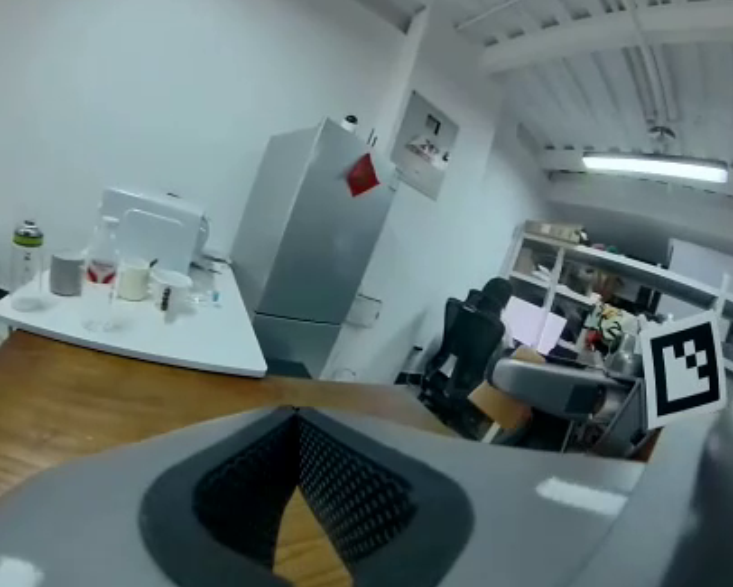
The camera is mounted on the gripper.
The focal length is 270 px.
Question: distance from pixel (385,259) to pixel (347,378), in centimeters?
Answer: That's roughly 93.0 cm.

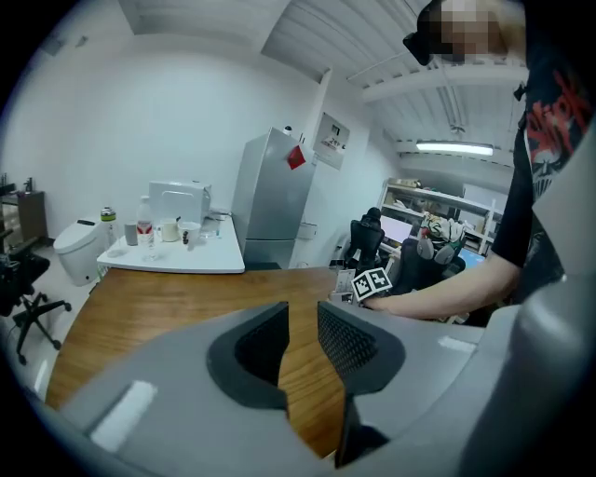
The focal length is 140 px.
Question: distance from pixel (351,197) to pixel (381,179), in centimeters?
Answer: That's roughly 107.4 cm.

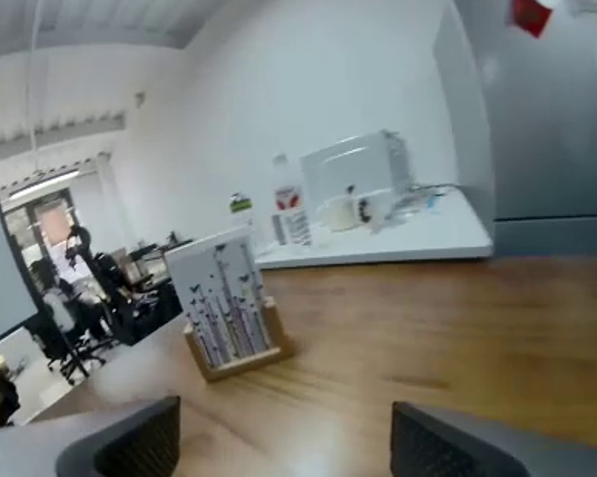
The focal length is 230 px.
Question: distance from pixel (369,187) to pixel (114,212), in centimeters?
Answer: That's roughly 478.1 cm.

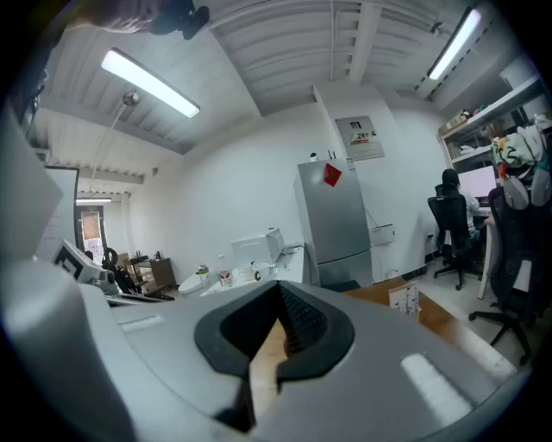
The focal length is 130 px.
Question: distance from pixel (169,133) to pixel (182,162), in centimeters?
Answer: That's roughly 61.0 cm.

